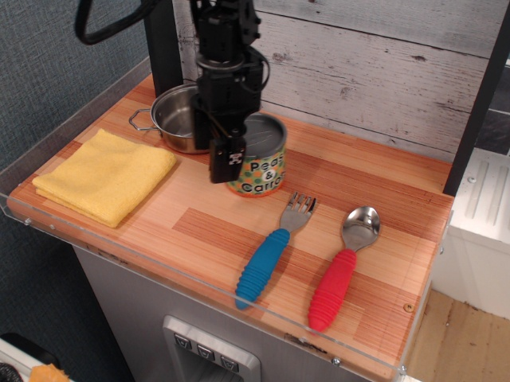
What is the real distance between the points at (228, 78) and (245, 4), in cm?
6.1
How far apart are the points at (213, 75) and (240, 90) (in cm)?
2.8
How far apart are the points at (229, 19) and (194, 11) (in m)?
0.029
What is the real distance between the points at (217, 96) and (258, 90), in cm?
3.6
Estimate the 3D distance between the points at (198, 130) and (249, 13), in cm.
13.4
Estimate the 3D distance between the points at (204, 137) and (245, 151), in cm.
7.7
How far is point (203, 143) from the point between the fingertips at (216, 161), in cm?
2.9
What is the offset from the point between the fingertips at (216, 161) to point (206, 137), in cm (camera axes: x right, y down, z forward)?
-1.0, -2.5, 1.3
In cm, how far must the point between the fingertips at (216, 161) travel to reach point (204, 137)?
3.0
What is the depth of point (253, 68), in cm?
39.6
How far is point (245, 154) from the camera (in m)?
0.415
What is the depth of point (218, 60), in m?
0.385
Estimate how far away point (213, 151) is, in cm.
40.9
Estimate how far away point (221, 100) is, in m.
0.405
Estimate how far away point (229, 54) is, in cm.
37.9
